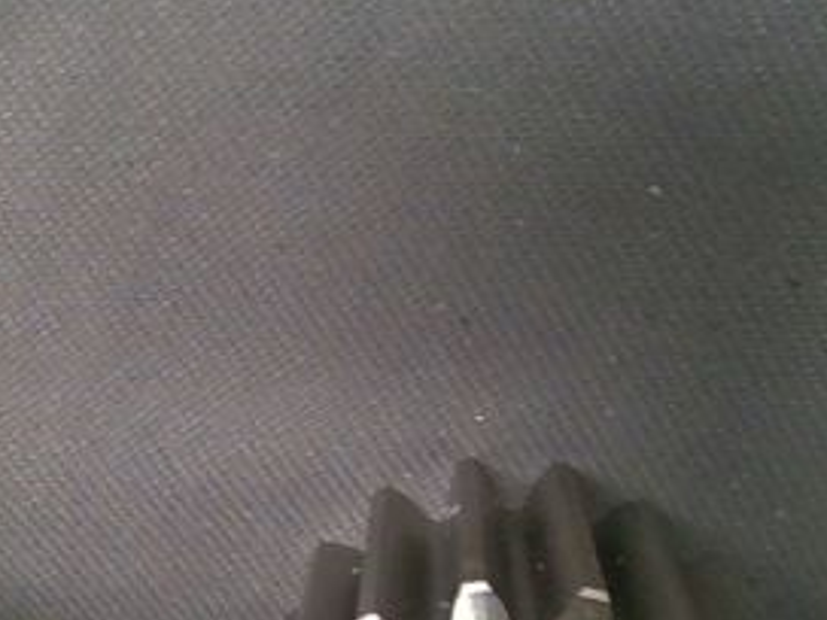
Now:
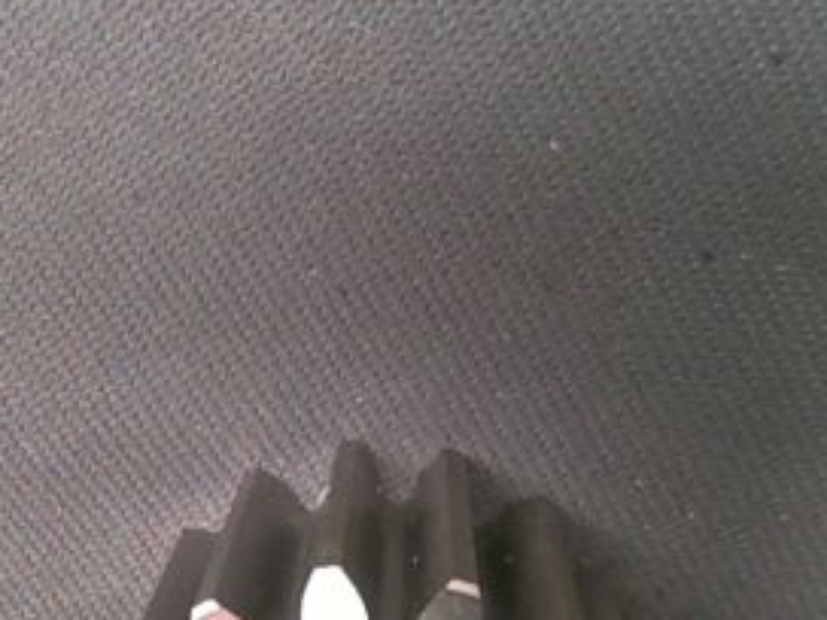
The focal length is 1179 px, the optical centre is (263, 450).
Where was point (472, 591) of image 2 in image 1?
[603, 597]
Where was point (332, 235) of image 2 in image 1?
[456, 275]
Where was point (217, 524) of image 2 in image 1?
[352, 534]
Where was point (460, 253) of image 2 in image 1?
[571, 288]
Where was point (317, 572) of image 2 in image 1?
[465, 587]
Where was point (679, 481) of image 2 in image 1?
[770, 483]
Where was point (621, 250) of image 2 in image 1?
[716, 281]
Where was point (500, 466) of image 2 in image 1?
[607, 474]
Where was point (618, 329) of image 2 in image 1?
[714, 351]
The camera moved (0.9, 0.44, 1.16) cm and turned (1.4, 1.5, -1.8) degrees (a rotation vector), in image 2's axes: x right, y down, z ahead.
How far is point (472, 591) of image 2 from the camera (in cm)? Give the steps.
Match in image 1: (603, 597)
Lens distortion: small
With the camera's turn undone = (603, 597) rotated by (-1.4, -1.5, 1.8) degrees = (566, 635)
Disparity in x = 566 - 472 = 94 px
Pixels from centre = 566 - 263 = 303 px
Depth = (focal length * move right - pixels from centre * move ahead) / disparity = (1179 * 0.9 - 303 * 1.16) / 94 = (1061.1 - 351.48) / 94 = 709.62 / 94 = 7.5 cm
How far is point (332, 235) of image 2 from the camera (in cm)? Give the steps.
Match in image 1: (456, 275)
Lens distortion: small
With the camera's turn undone = (456, 275) rotated by (-1.4, -1.5, 1.8) degrees = (429, 311)
Disparity in x = 429 - 332 = 97 px
Pixels from centre = 429 - 263 = 166 px
Depth = (focal length * move right - pixels from centre * move ahead) / disparity = (1179 * 0.9 - 166 * 1.16) / 97 = (1061.1 - 192.56) / 97 = 868.54 / 97 = 9.0 cm
